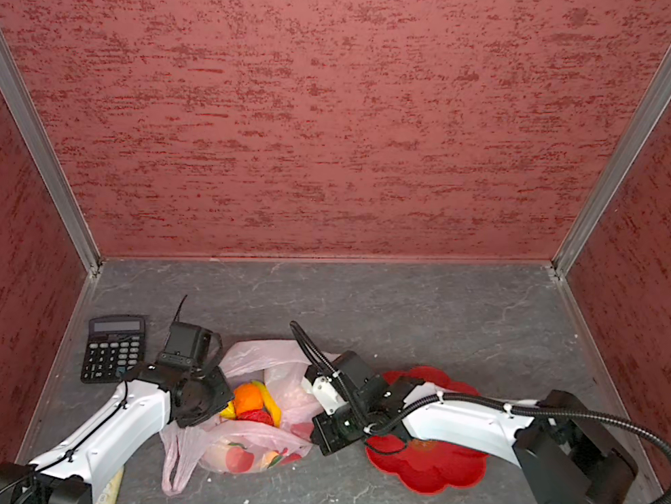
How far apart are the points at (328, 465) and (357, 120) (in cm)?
66.7
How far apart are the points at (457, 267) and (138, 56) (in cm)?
84.6
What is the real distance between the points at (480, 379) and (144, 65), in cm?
89.2
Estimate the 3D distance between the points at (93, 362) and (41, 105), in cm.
51.5
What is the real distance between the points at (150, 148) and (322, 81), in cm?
38.5
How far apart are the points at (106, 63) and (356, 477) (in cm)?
87.9
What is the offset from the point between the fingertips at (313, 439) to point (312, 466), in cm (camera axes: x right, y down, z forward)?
-0.2, 5.4, 0.8
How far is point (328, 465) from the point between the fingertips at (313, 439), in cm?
6.0
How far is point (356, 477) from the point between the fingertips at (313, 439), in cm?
10.5
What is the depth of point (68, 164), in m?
1.06
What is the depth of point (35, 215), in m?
1.02
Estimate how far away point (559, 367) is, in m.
1.06
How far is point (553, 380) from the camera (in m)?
1.03
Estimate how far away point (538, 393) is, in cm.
101.2
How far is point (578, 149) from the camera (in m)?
1.03
